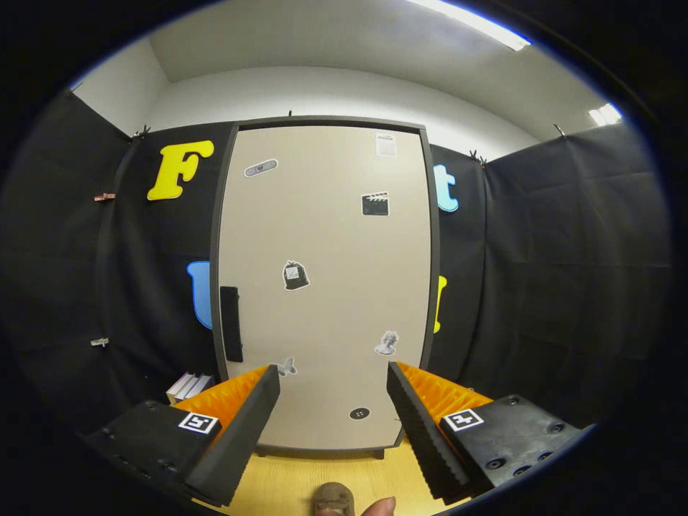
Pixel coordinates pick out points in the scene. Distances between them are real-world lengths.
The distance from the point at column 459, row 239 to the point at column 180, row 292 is 123.7 centimetres.
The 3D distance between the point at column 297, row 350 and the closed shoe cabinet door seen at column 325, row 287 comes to 13.0 centimetres.
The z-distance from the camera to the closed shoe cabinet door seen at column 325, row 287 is 35.6 centimetres.
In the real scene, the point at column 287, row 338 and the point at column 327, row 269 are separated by 14.3 centimetres, point to point.
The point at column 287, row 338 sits 34.7 centimetres from the camera.
